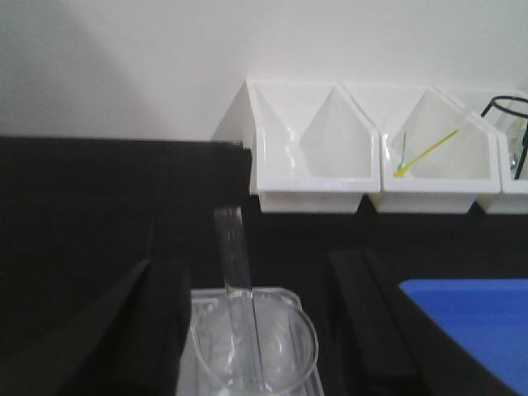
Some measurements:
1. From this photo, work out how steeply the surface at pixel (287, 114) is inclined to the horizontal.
About 89°
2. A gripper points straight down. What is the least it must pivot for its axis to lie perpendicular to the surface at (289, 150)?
About 3°
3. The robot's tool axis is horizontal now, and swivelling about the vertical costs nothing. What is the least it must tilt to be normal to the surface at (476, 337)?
About 84°
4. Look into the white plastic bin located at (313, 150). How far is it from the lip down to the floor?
About 4.2 inches
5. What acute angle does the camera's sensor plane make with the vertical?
About 35°
